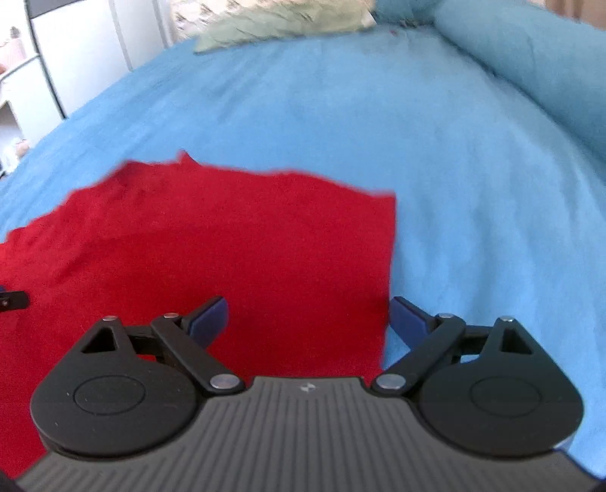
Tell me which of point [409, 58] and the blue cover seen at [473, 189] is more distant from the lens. point [409, 58]
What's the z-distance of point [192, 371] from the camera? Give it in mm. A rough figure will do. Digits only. 61
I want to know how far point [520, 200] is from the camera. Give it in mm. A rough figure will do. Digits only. 168
